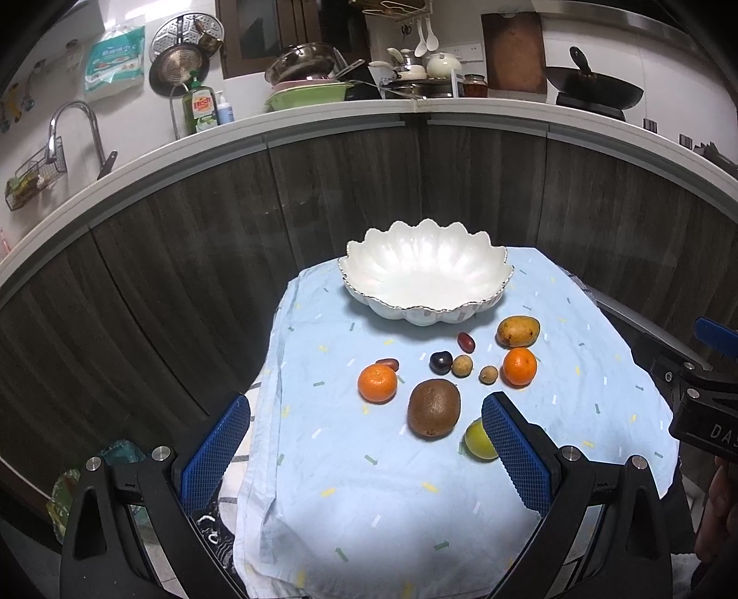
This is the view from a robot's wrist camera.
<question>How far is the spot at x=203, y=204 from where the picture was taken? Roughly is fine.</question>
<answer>It's 0.46 m away.</answer>
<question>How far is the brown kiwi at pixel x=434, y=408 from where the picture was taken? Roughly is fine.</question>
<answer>It's 0.26 m away.</answer>
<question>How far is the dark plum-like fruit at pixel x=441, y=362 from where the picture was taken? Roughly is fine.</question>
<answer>It's 0.34 m away.</answer>
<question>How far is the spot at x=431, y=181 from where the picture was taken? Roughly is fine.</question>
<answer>It's 0.76 m away.</answer>
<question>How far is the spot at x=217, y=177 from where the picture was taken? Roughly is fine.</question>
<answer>It's 0.45 m away.</answer>
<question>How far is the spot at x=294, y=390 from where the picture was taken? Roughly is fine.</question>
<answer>It's 0.34 m away.</answer>
